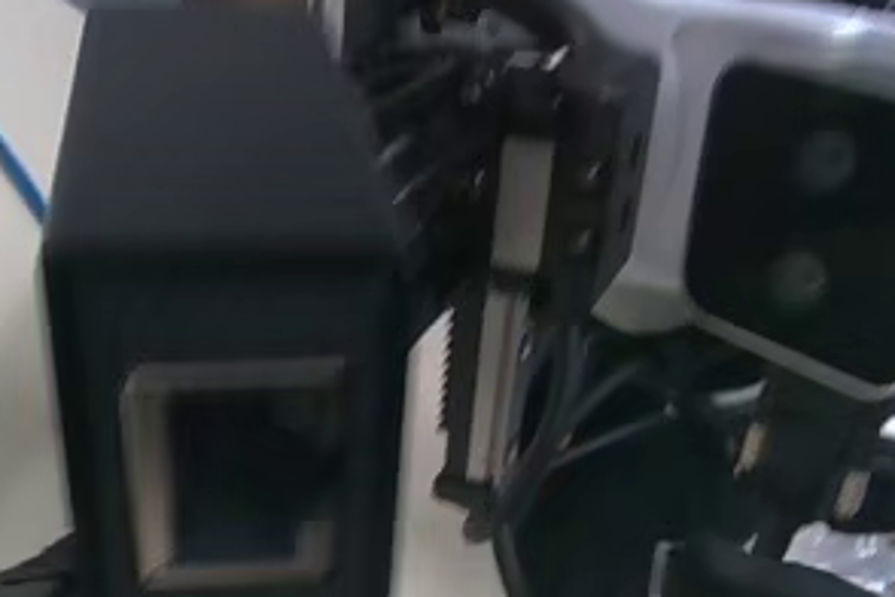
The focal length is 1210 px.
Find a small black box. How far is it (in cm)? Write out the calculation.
Pixel: (223, 272)
Opposite edges: (69, 479), (396, 441)
Size in the image = sqrt((396 - 69)^2 + (479 - 441)^2) = 329 px
True size ≈ 2.1 cm
Distance from the camera = focal length * true size / size in the image = 1210 * 2.1 / 329 = 7.7 cm
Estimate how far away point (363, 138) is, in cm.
8.7
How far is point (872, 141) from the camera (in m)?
0.153
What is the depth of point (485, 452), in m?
0.195
